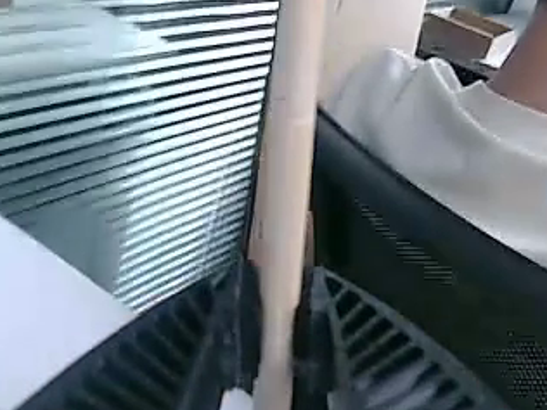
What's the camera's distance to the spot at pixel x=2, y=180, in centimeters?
About 97.3cm
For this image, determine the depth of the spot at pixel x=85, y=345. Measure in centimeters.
About 55.6cm
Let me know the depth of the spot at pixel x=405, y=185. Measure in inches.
About 19.4in
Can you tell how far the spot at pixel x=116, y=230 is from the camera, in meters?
About 1.179m
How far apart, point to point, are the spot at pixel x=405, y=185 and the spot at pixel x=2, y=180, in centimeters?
About 63.5cm
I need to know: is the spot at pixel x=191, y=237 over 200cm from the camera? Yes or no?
No
